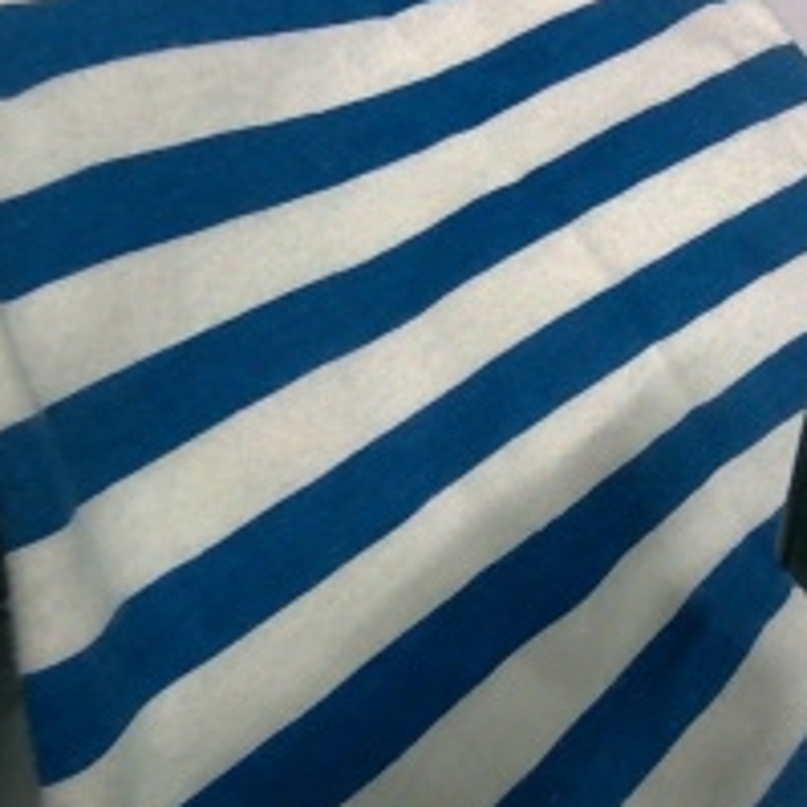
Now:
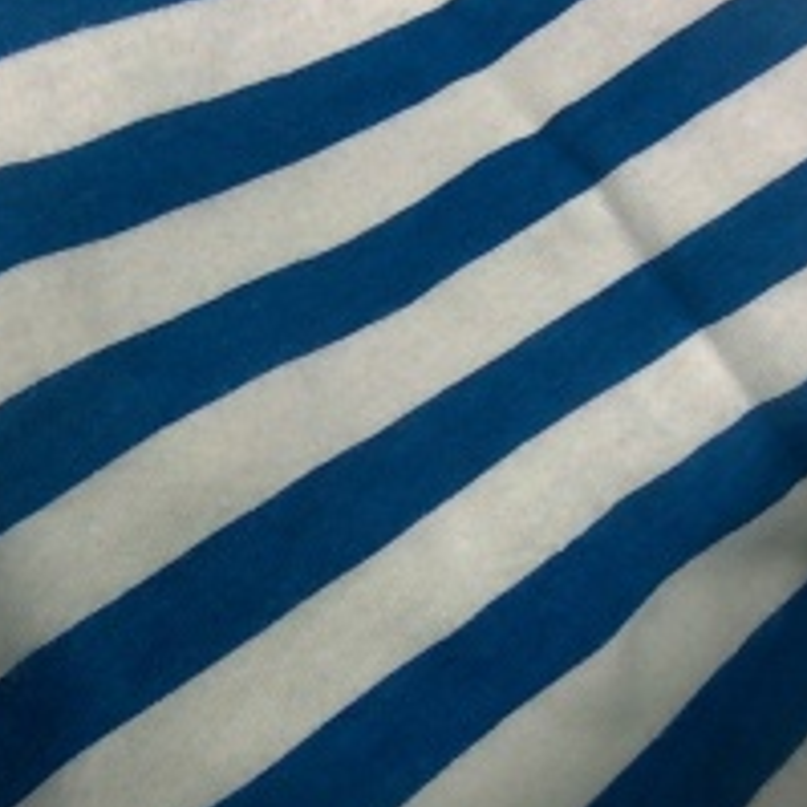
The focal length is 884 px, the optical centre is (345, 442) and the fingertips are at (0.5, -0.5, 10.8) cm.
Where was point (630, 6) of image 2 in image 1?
[582, 99]
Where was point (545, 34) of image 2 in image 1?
[518, 110]
